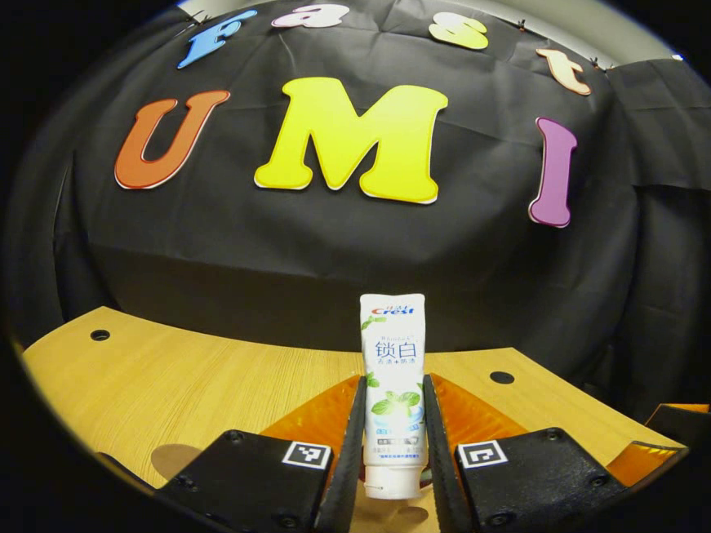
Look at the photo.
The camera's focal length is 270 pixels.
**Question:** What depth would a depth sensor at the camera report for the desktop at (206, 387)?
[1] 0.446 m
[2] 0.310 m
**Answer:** 2

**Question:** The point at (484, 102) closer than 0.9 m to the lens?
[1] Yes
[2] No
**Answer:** 1

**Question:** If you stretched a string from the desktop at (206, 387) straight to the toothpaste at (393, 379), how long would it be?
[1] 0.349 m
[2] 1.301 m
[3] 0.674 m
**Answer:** 1

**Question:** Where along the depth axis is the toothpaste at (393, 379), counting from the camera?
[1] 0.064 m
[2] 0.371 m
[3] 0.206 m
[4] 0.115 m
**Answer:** 4

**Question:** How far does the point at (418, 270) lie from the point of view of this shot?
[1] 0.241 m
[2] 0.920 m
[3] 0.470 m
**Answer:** 3

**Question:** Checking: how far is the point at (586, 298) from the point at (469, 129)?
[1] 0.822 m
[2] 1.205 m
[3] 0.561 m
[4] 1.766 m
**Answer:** 3

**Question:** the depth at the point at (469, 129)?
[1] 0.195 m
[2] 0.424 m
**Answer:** 2

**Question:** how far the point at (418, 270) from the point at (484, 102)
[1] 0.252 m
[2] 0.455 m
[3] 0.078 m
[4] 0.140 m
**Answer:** 2

